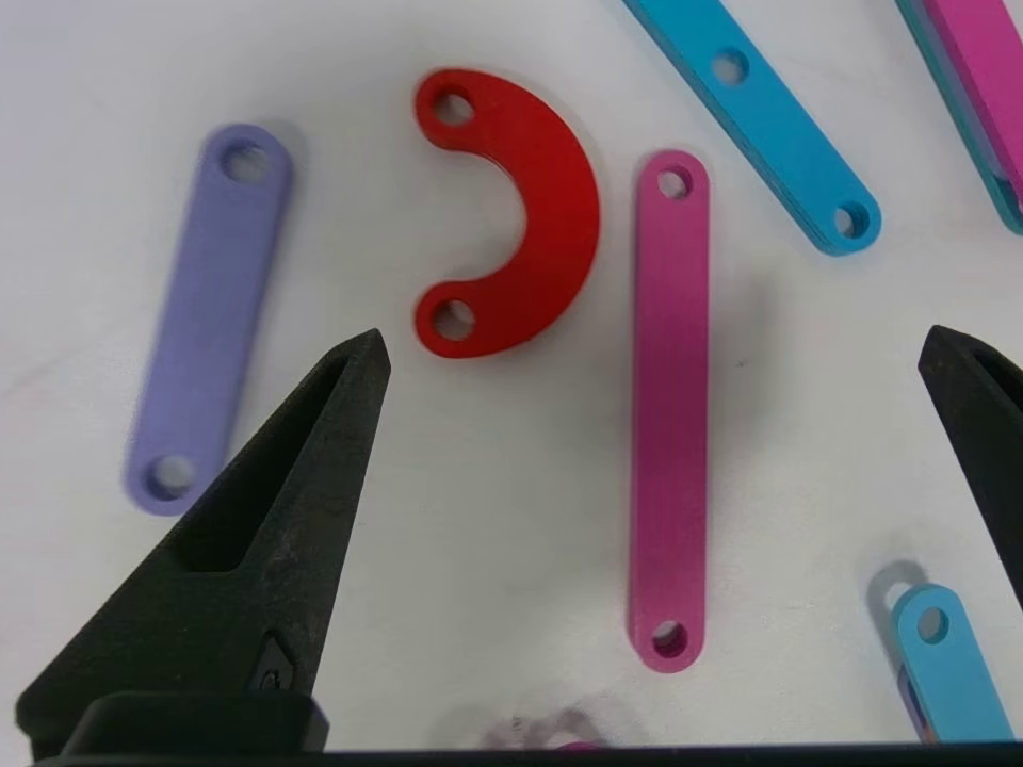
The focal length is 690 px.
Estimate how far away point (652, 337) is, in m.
0.171
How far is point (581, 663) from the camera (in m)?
0.170
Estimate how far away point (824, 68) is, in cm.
19.0
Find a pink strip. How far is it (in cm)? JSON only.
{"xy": [668, 415], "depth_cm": 17.1}
